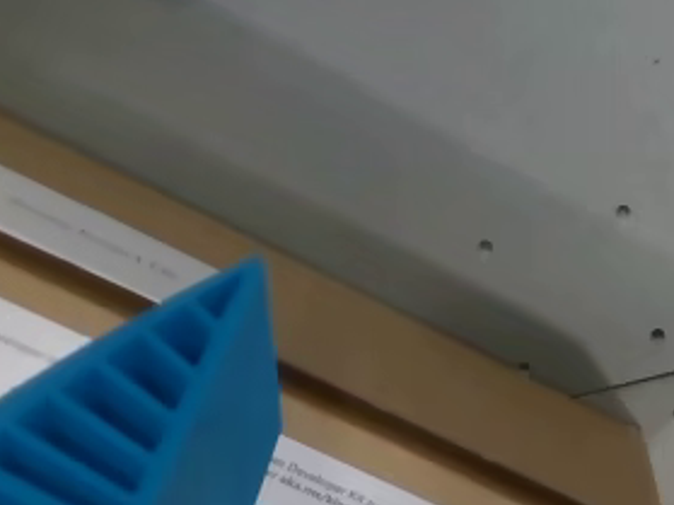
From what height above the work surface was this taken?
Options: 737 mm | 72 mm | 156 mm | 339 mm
339 mm

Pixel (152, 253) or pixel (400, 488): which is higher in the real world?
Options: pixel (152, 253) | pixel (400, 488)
pixel (400, 488)

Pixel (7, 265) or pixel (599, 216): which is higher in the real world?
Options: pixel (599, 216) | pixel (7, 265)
pixel (7, 265)

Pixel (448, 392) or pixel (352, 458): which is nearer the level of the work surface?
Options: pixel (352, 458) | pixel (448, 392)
pixel (448, 392)

